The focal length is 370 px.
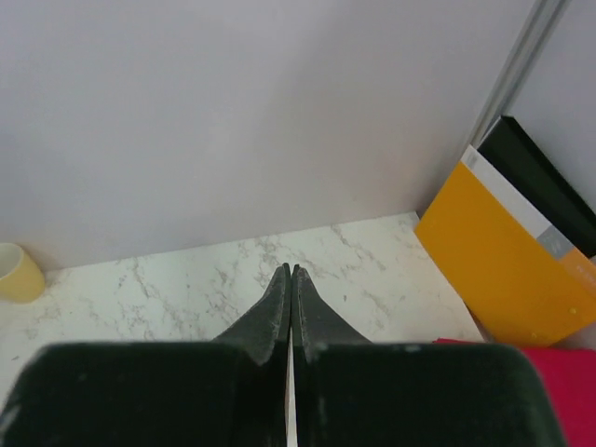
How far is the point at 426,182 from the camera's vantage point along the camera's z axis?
764mm

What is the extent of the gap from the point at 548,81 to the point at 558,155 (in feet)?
0.358

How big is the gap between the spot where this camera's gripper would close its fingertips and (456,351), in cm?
11.7

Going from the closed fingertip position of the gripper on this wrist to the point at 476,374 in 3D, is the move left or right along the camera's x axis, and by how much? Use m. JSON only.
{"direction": "right", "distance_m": 0.018}

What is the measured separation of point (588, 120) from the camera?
478 mm

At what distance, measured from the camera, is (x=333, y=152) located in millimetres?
638

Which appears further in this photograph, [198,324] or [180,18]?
[198,324]

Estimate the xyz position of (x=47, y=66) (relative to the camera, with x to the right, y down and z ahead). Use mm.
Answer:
(-297, -189, 430)

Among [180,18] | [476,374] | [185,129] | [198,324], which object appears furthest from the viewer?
[198,324]

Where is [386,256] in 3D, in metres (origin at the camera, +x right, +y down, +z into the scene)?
(0.187, 0.067, 0.758)

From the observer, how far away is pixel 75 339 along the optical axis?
63.9 centimetres

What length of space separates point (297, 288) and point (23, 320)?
29.58 inches

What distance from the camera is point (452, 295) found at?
2.312ft

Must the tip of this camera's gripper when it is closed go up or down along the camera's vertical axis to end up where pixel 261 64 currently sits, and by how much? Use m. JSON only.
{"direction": "up", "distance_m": 0.235}

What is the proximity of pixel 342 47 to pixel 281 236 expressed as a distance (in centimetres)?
40.8

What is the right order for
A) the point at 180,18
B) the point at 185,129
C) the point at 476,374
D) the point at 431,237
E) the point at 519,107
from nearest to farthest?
the point at 476,374 < the point at 180,18 < the point at 185,129 < the point at 519,107 < the point at 431,237

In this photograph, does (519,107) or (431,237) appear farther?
(431,237)

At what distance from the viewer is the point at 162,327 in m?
0.656

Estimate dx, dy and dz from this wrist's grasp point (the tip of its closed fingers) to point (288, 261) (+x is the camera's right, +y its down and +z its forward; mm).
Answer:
(-15, 55, 598)

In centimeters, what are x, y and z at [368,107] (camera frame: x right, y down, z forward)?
(11.5, -18.6, 57.8)

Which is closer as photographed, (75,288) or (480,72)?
(480,72)

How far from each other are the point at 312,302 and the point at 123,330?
653mm

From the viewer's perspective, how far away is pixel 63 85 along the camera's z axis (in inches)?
17.73

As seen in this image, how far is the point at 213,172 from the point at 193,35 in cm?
22.7

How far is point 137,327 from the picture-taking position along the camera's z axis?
0.656 meters

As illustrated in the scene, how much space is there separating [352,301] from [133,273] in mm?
435

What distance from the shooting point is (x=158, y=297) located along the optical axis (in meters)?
0.693
